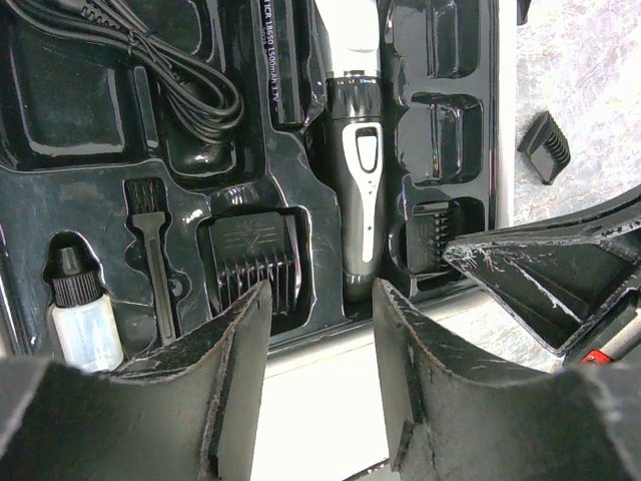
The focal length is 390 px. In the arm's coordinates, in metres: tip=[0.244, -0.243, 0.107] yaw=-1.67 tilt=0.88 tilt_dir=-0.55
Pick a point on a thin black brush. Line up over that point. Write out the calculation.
Thin black brush: pixel (143, 192)
Spot straight below the gripper: (275, 269)
Error right in the picture ≈ -0.058 m
Error up in the picture ≈ 0.037 m
Picture right, in the arm's axes = (cos(yaw), sin(yaw)) = (cos(-1.67), sin(-1.67)) = (-0.099, -0.995)
Picture up, in the arm's axes = (-sin(yaw), cos(yaw)) = (0.995, -0.099)
Move = error right × picture right + error up × picture up = -0.058 × (-0.099, -0.995) + 0.037 × (0.995, -0.099) = (0.043, 0.054) m
Target = tip + move = (0.244, -0.243) + (0.043, 0.054) = (0.287, -0.189) m
Distance to move = √(0.043² + 0.054²) = 0.069 m
Lined up before the move (within 0.02 m)? 0.069 ≥ 0.02, so no
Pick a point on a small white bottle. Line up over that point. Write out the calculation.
Small white bottle: pixel (81, 313)
Spot straight below the gripper: (275, 269)
Error right in the picture ≈ -0.082 m
Error up in the picture ≈ -0.009 m
Picture right, in the arm's axes = (cos(yaw), sin(yaw)) = (cos(-1.67), sin(-1.67)) = (-0.099, -0.995)
Picture up, in the arm's axes = (-sin(yaw), cos(yaw)) = (0.995, -0.099)
Move = error right × picture right + error up × picture up = -0.082 × (-0.099, -0.995) + (-0.009) × (0.995, -0.099) = (-0.001, 0.082) m
Target = tip + move = (0.244, -0.243) + (-0.001, 0.082) = (0.243, -0.161) m
Distance to move = √((-0.001)² + 0.082²) = 0.082 m
Lined up before the move (within 0.02 m)? 0.082 ≥ 0.02, so no
